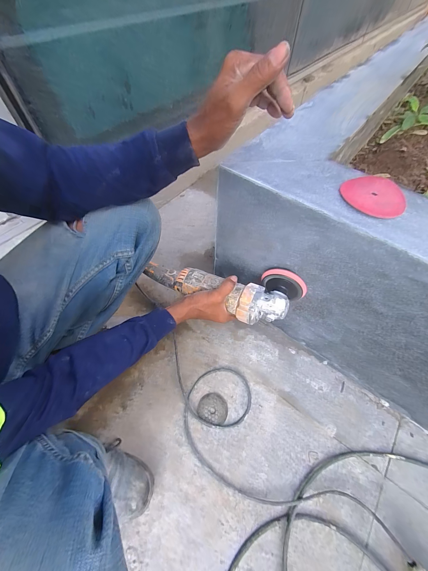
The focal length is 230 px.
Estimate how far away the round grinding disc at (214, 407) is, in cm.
55.7
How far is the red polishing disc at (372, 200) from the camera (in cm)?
35.9
